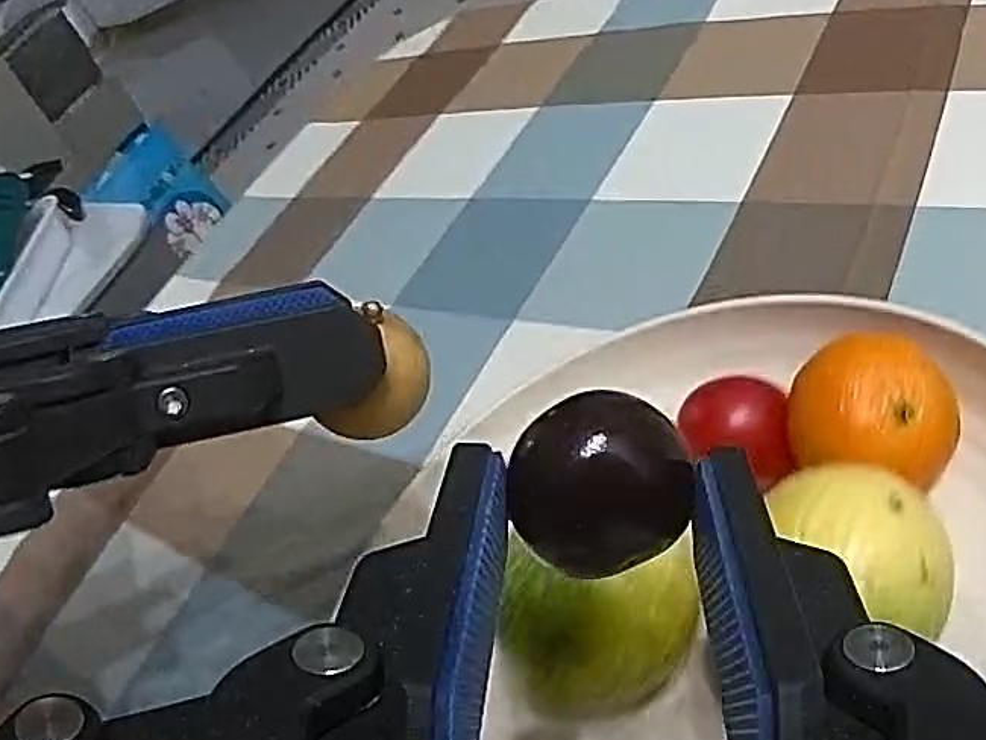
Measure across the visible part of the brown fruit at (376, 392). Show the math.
Actual span ≈ 2.6 cm
Edges: (356, 440), (408, 323)
Span in the image = √((408 − 356)² + (440 − 323)²) = 128 px
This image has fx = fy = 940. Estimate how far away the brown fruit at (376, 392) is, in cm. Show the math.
Distance = focal length × actual span ÷ span in the image = 940 × 2.6 ÷ 128 = 19.1 cm
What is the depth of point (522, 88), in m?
0.463
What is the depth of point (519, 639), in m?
0.188
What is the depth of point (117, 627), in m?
0.290
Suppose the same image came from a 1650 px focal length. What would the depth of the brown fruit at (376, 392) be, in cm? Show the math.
Distance = focal length × actual span ÷ span in the image = 1650 × 2.6 ÷ 128 = 33.5 cm
